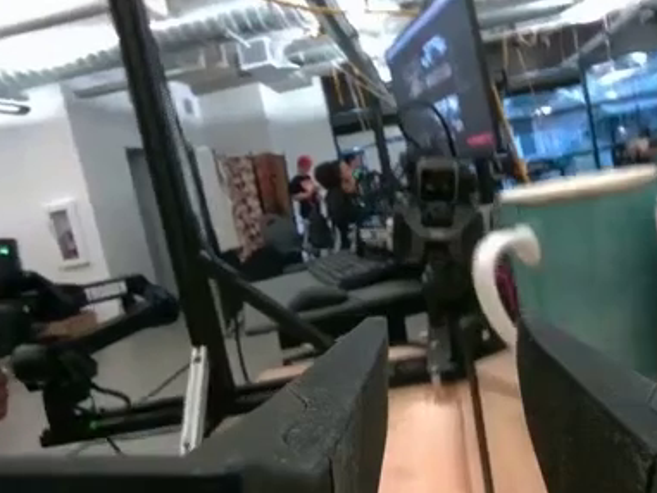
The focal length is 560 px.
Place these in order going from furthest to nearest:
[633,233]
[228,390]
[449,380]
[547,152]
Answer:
[547,152]
[228,390]
[449,380]
[633,233]

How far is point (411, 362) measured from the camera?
2.646 ft

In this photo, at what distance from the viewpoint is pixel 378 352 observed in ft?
0.288

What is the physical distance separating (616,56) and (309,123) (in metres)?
2.992

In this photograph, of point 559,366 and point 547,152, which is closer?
point 559,366

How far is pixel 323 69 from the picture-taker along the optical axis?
17.415ft

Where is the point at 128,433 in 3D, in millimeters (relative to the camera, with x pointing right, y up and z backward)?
(-285, -271, -858)

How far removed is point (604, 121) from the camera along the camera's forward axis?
5038 millimetres

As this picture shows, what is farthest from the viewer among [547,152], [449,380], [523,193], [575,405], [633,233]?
[547,152]

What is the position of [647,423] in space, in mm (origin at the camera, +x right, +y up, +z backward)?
(37, -21, -61)

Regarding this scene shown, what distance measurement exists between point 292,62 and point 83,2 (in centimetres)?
173.4

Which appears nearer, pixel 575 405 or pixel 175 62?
pixel 575 405

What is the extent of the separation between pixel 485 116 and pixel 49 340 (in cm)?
83.5

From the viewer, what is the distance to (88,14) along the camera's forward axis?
14.502 ft

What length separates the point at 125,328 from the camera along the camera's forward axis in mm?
930

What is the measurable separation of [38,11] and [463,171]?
181.21 inches

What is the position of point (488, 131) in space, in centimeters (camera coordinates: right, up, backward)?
(31.9, 22.7, -107.5)

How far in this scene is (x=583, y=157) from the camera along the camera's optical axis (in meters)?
5.109

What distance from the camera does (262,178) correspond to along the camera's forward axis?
4.837 m

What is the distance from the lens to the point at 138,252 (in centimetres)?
560.7

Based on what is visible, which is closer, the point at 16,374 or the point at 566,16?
the point at 16,374

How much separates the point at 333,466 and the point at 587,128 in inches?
225.39

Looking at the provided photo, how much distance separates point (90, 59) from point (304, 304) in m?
4.417
